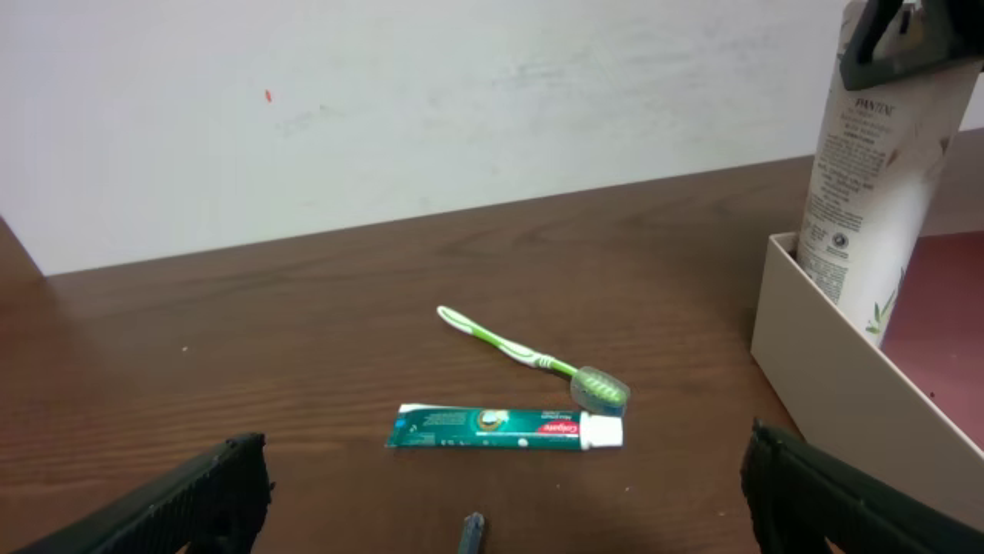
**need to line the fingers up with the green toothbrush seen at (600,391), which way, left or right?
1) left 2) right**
2

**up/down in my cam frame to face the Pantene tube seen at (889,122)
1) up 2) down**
1

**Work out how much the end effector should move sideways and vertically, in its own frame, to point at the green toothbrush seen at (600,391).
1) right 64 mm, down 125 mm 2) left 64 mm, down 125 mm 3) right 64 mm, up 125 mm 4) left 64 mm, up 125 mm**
1

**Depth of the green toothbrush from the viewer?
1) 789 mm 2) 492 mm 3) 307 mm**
3

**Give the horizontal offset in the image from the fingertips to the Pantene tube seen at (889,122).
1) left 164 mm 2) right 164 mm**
2

